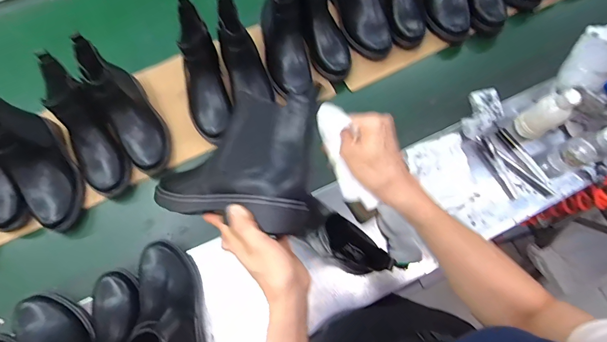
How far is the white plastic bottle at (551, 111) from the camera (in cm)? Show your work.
Endpoints: (516, 131), (580, 94)
Physical span ≈ 14.6 cm
Apparent span = √((580 − 516)² + (131 − 94)²) = 74 px
Focal length ≈ 350 px
Distance = focal length × physical span / apparent span = 350 × 14.6 / 74 = 69.1 cm
